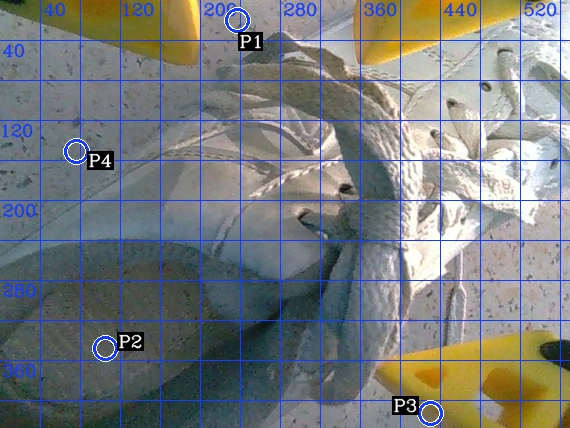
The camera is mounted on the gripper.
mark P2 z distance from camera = 16.4 centimeters
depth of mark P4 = 16.3 centimeters
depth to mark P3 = 9.1 centimeters
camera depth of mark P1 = 16.6 centimeters
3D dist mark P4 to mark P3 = 15.3 centimeters
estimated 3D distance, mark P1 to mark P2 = 14.4 centimeters
